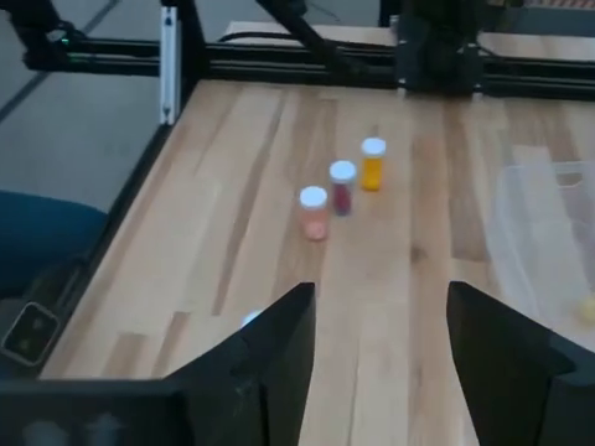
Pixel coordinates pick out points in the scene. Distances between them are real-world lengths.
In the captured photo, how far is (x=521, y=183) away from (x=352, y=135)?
217 millimetres

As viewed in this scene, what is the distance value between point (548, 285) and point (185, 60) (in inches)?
21.90

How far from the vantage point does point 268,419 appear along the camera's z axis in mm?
70

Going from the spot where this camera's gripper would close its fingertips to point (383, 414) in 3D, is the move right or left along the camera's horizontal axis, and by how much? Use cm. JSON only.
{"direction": "right", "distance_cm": 5.0}

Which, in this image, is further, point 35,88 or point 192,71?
point 35,88

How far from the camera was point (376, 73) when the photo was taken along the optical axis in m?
0.57

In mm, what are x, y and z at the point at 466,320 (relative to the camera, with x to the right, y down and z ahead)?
(36, 21, 83)

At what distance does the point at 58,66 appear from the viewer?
0.67 m

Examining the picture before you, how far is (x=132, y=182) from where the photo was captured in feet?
1.64

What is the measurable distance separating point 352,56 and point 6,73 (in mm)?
2303

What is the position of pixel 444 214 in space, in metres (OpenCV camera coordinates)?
(0.165, -0.009, 0.438)

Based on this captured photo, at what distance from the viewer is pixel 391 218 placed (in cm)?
44.0

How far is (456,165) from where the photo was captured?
483mm

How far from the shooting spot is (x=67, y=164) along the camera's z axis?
5.625 feet

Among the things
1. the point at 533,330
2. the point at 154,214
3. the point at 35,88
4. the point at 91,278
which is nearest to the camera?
the point at 533,330

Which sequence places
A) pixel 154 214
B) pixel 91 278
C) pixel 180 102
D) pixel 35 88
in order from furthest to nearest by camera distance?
1. pixel 35 88
2. pixel 180 102
3. pixel 154 214
4. pixel 91 278

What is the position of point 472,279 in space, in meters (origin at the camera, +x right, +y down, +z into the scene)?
(0.175, 0.056, 0.386)

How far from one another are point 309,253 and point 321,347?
10.2cm

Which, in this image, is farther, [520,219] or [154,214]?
[154,214]

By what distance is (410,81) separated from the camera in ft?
1.81

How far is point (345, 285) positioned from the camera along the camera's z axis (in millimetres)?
395

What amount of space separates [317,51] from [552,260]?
0.40 m

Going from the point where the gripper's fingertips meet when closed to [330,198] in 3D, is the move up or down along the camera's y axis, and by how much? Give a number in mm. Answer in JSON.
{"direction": "up", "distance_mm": 47}

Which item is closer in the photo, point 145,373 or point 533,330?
point 533,330

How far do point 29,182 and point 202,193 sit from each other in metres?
1.50

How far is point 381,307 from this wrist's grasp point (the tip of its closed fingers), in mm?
282

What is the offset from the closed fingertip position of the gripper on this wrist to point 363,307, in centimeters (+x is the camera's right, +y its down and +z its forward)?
(4.4, 6.1, 27.0)
